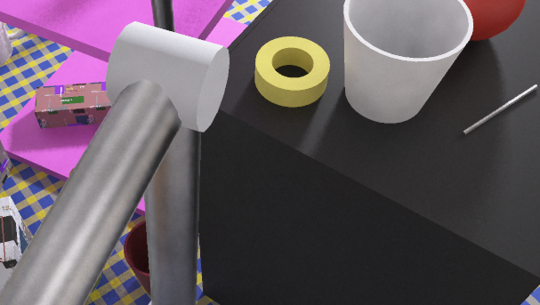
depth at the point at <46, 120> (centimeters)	89.3
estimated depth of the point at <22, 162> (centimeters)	88.6
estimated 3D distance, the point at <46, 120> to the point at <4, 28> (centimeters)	19.6
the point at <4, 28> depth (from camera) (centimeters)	97.7
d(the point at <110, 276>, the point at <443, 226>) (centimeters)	49.9
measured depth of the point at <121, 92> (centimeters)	36.2
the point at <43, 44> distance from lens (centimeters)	102.8
